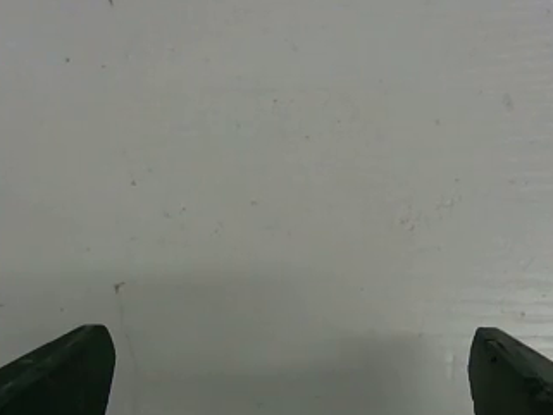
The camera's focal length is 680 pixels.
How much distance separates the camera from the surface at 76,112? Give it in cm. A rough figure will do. 22 cm
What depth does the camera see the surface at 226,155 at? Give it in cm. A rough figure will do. 21 cm
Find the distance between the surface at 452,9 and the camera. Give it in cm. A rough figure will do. 21 cm
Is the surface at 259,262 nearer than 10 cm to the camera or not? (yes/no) no
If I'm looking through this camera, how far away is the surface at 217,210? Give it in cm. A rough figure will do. 20 cm
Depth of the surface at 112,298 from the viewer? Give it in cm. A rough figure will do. 20 cm
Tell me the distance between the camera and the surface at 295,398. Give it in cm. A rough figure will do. 19 cm
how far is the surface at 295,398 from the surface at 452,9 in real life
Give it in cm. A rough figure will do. 13 cm
